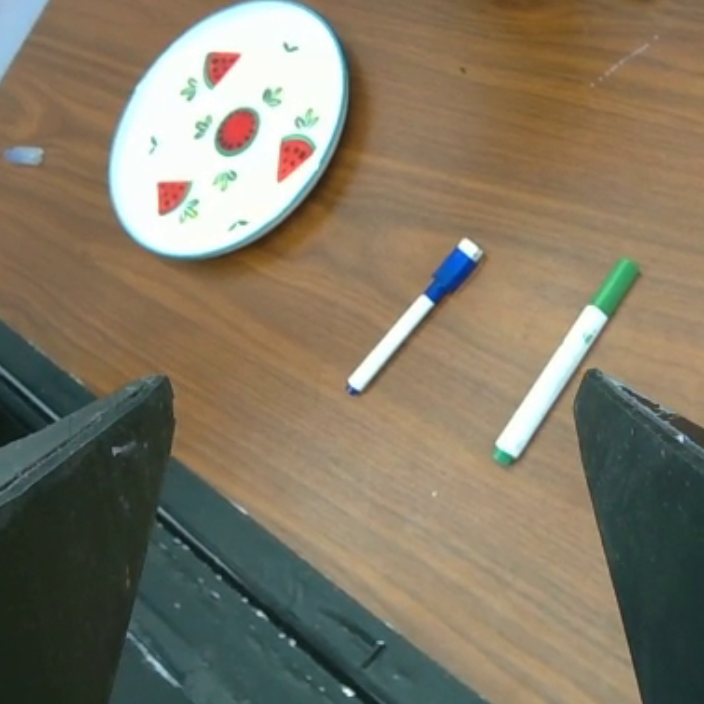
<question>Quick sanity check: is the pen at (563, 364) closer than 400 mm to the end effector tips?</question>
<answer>yes</answer>
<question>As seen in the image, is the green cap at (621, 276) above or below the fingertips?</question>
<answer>above</answer>
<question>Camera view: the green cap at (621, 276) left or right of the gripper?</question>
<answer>right</answer>
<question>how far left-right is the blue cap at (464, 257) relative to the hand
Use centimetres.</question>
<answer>right: 5.0</answer>
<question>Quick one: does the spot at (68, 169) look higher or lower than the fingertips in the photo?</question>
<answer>higher</answer>
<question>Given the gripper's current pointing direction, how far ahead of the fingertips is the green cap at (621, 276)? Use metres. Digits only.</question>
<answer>0.169</answer>
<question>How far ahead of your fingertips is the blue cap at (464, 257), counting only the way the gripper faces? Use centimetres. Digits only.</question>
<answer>20.1</answer>
